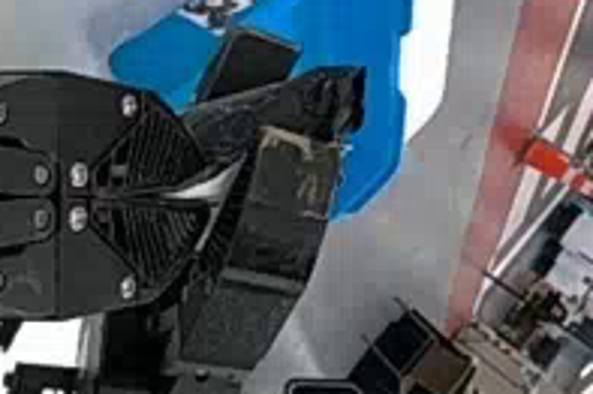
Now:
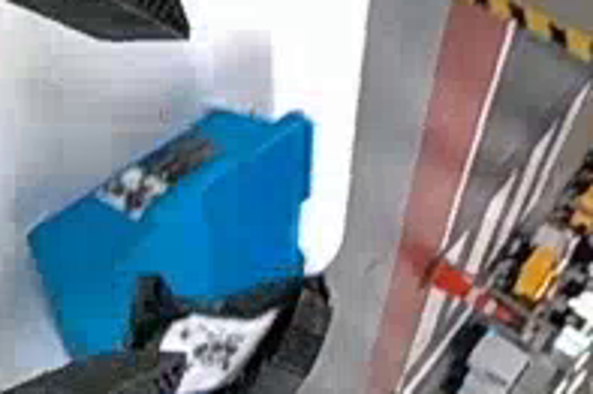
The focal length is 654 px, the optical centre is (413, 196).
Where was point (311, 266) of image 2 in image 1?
[411, 115]
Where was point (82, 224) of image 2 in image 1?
[163, 42]
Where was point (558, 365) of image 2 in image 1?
out of view
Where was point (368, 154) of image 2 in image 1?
[464, 24]
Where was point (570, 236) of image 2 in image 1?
out of view
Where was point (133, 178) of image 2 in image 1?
out of view
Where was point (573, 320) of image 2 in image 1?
out of view
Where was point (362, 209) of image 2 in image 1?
[458, 82]
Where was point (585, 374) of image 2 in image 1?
out of view
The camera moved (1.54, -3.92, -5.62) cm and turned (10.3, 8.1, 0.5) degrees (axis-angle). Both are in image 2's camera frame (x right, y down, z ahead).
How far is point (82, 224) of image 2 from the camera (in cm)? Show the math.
Same point in image 1: (163, 42)
Lens distortion: small
Corrected for the turn = (163, 42) rotated by (-10.3, -8.1, -0.5) degrees = (58, 159)
Parallax in y = 159 - 224 = -65 px
Pixels from centre = 159 - 196 = -37 px
Depth = (focal length * move down - pixels from centre * move ahead) / parallax = (654 * (-3.92) - (-37) * (-5.62)) / (-65) = (-2563.68 - 207.94) / (-65) = -2771.62 / (-65) = 42.6 cm
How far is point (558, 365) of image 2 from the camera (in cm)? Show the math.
Same point in image 1: out of view, so can't triangulate
Depth ≈ 827.9 cm
